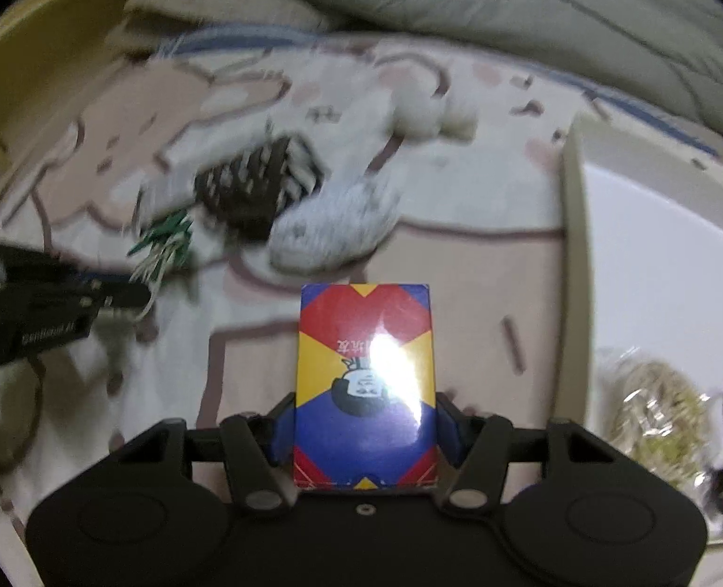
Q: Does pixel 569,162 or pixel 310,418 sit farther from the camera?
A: I'd go with pixel 569,162.
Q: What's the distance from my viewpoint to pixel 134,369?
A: Maybe 19.2 cm.
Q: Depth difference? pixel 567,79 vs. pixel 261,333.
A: My estimate is 14.9 cm.
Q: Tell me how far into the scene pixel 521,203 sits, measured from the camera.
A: 24.5 cm.
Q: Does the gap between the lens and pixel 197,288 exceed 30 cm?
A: no
